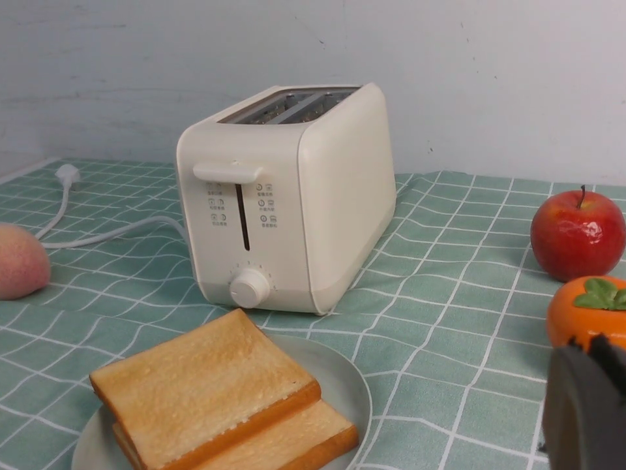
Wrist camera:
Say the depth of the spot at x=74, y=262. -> 70.4 centimetres.
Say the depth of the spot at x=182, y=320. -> 53.9 centimetres.
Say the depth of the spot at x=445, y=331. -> 47.7 centimetres.
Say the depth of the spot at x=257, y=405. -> 37.1 centimetres.
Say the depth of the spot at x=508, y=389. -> 40.0 centimetres.
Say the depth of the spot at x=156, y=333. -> 52.2 centimetres.
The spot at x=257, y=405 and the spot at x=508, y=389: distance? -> 17.2 centimetres.
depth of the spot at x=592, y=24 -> 66.9 centimetres.
